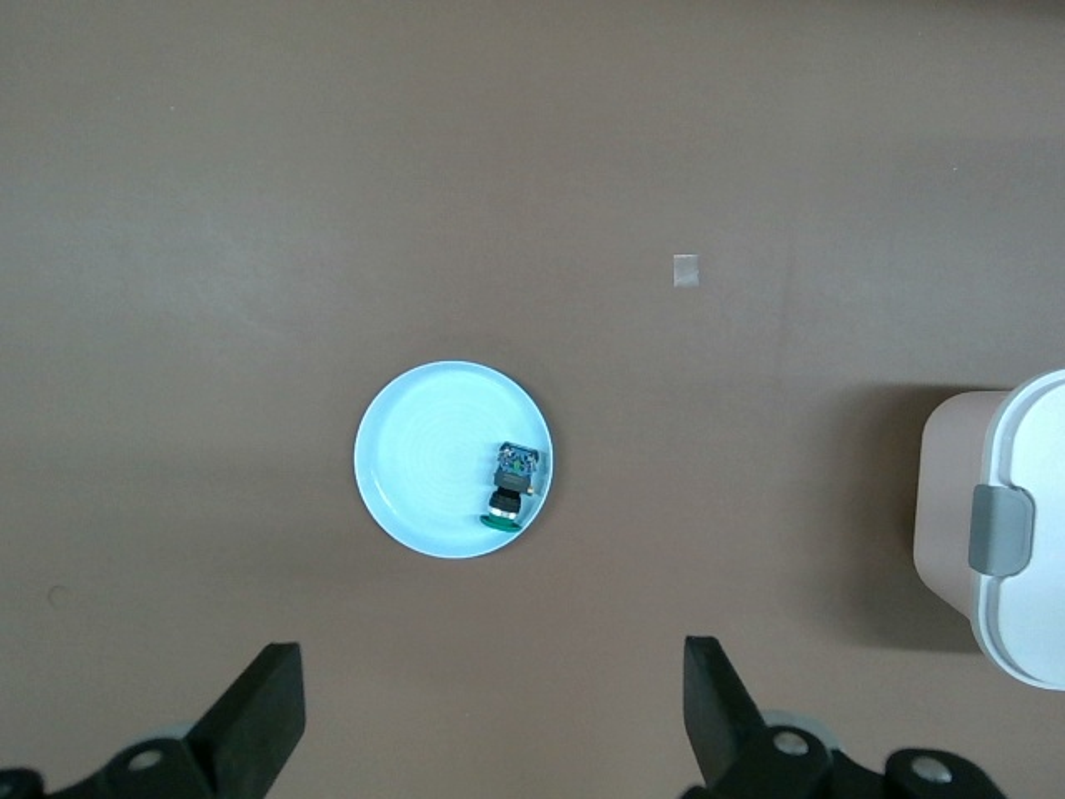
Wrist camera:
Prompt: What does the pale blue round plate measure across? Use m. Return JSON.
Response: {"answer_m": 0.186}

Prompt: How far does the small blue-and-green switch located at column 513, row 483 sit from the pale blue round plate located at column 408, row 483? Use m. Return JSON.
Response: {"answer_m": 0.105}

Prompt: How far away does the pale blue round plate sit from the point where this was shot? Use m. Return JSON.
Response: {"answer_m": 0.613}

